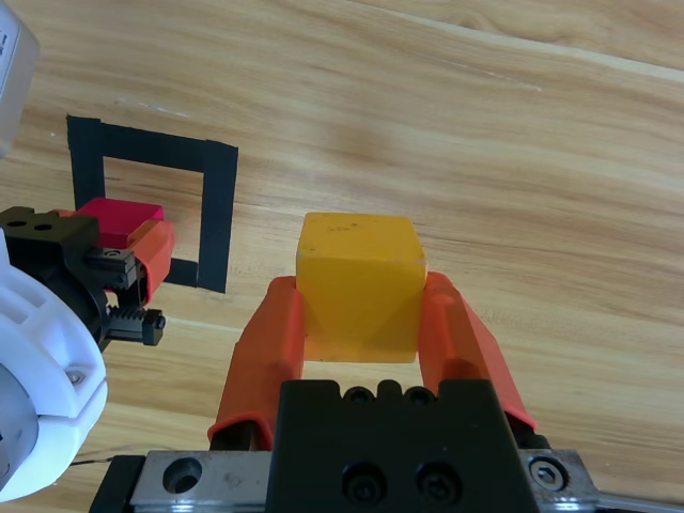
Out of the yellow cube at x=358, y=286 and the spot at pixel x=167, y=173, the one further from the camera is the spot at pixel x=167, y=173.
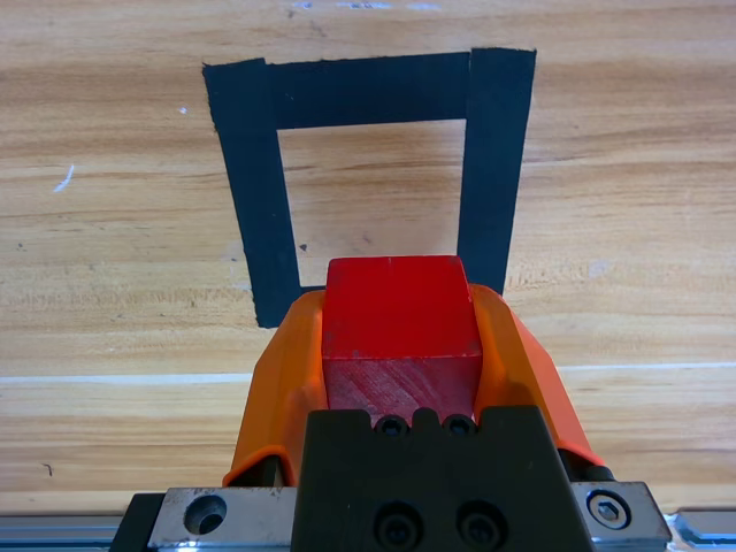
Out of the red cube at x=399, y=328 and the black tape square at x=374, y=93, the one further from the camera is the black tape square.
